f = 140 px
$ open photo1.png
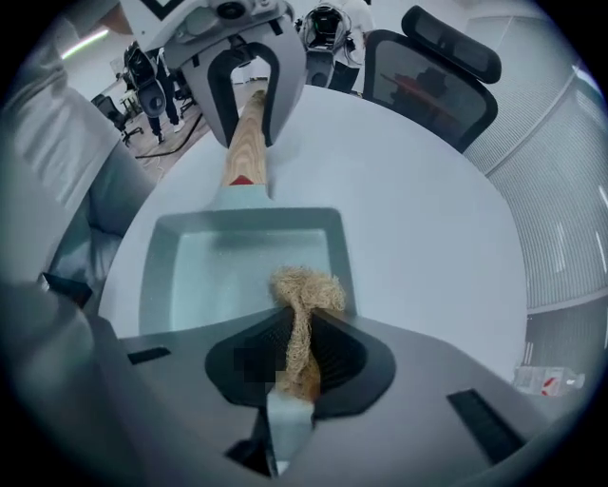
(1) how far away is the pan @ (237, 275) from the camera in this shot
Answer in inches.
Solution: 4.3
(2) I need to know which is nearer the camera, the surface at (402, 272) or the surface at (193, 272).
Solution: surface at (193, 272)
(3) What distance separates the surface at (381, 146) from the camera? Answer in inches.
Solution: 7.8
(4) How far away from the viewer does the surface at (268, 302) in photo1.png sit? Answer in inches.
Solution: 4.3
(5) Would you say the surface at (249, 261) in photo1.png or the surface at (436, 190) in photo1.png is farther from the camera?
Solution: surface at (436, 190) in photo1.png
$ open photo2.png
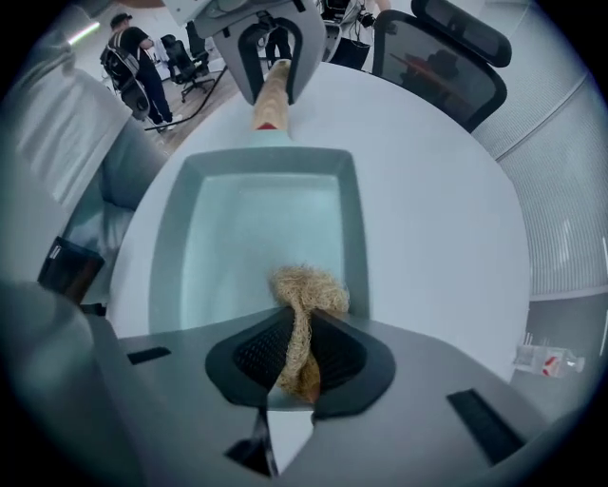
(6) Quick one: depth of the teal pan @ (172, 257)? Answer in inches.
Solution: 3.7
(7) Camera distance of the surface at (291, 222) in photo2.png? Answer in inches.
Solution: 4.8
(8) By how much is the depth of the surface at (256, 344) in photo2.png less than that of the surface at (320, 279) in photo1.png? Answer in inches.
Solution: 2.3
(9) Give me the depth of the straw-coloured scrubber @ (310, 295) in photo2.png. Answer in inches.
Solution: 4.4
